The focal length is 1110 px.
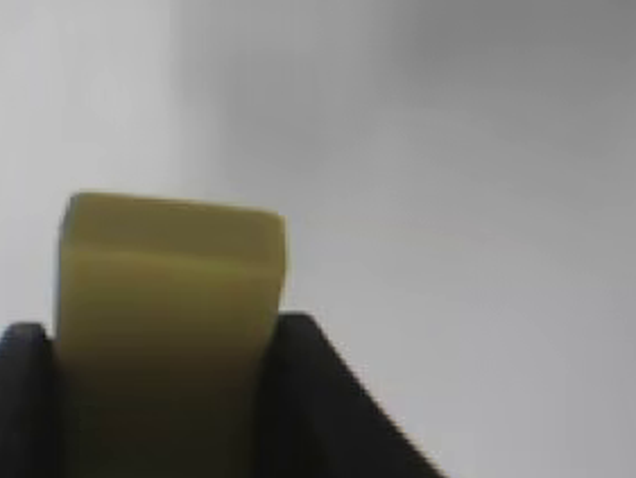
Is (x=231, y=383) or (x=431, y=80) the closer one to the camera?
(x=231, y=383)

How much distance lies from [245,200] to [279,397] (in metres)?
0.079

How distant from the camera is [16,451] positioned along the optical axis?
89 mm

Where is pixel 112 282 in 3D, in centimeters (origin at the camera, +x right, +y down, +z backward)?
(-2.0, 0.4, -10.4)

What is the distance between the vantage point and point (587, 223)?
0.607ft

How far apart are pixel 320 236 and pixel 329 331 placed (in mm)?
19

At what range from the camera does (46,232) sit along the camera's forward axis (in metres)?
0.178

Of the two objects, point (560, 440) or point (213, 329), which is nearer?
point (213, 329)

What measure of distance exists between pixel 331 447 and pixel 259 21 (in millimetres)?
87

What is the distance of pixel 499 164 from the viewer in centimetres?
17.8

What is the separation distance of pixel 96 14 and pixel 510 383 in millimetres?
96

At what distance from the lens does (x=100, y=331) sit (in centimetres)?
10.7

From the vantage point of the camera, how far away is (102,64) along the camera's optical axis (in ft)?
0.539

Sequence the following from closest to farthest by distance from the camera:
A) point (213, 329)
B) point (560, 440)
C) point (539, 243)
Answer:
1. point (213, 329)
2. point (539, 243)
3. point (560, 440)

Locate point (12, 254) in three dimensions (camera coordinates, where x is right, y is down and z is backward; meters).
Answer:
(-0.050, 0.003, -0.180)

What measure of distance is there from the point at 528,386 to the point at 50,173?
3.55 inches

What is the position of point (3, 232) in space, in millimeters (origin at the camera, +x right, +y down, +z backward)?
(-51, -1, -177)

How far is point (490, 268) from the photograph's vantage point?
18.8cm

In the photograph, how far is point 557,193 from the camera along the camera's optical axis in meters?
0.182

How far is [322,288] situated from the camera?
0.615 feet

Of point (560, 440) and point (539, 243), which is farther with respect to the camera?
point (560, 440)

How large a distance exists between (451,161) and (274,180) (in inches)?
1.09

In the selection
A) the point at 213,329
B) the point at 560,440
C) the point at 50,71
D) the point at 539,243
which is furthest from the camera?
the point at 560,440
